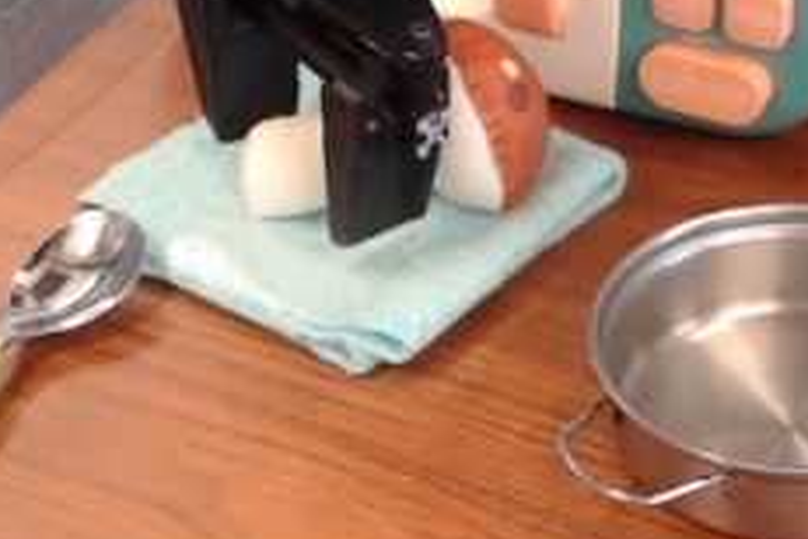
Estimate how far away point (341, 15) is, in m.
0.494
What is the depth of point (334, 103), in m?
0.504
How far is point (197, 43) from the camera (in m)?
0.544
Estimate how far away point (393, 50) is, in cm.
48.8
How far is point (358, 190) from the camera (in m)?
0.517
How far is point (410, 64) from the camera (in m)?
0.492
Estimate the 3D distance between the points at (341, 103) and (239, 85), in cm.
7.0
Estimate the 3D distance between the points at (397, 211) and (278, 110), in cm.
5.8
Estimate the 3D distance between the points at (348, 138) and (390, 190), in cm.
3.0
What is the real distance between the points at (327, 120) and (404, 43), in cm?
3.3
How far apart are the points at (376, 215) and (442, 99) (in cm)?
3.8
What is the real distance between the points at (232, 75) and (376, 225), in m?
0.060
